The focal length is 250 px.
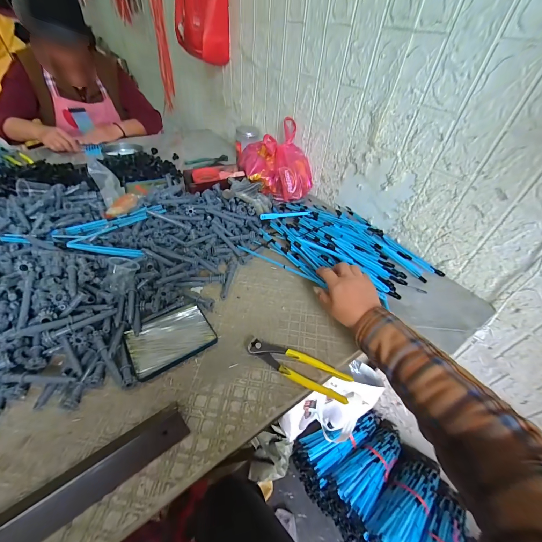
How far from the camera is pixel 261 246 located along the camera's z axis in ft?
2.005

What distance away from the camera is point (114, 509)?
0.276m

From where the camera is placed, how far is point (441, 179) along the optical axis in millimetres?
512

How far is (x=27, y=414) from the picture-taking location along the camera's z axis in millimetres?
335

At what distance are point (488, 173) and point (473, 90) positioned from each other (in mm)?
138

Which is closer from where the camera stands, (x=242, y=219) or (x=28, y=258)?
(x=28, y=258)

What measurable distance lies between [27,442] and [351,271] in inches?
19.91

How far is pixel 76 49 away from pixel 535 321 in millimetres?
1563

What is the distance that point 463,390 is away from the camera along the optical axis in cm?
27.3

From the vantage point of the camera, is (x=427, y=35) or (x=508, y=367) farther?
(x=508, y=367)

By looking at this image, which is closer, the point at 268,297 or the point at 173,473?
the point at 173,473

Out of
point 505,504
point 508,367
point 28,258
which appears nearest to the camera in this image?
point 505,504

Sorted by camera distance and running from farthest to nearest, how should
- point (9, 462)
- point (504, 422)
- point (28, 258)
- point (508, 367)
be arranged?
point (508, 367) → point (28, 258) → point (9, 462) → point (504, 422)

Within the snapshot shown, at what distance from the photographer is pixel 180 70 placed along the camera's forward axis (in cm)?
124.7

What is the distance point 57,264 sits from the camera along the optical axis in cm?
42.8

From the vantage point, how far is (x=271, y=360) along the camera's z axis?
406mm

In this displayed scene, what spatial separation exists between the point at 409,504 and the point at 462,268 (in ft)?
2.179

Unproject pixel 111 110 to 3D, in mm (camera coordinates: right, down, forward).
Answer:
(-687, -690, 1092)

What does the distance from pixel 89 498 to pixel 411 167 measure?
745 mm

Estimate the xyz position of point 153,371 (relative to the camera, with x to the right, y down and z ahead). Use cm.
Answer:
(-17.5, 14.9, 37.8)

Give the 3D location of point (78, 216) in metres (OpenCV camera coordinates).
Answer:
(-0.438, -0.123, 0.577)

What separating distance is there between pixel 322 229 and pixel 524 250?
370 mm

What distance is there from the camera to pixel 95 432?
0.326 metres
